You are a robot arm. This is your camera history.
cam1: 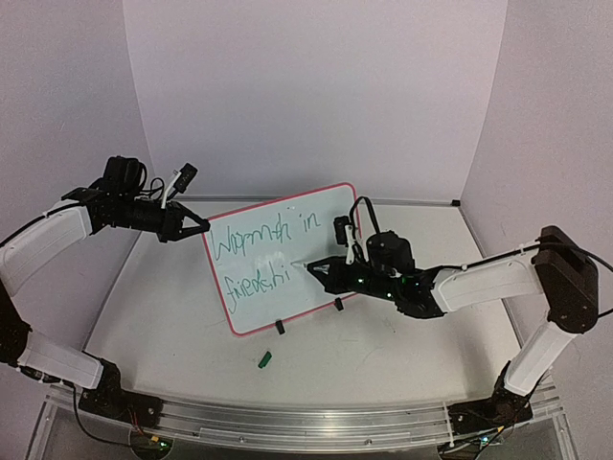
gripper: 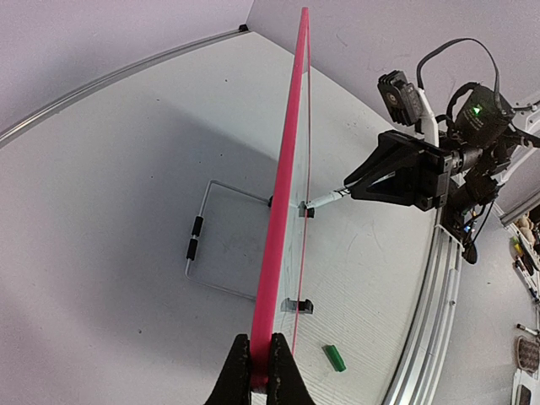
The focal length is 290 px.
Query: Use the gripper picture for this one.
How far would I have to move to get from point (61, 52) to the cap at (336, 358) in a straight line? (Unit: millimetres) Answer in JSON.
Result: {"result_mm": 649}
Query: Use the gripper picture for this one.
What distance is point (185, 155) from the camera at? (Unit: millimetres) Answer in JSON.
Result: {"result_mm": 442}
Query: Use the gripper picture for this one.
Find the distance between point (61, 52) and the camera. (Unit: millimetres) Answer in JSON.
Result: {"result_mm": 373}
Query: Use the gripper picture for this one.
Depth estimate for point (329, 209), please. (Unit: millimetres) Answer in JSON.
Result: {"result_mm": 481}
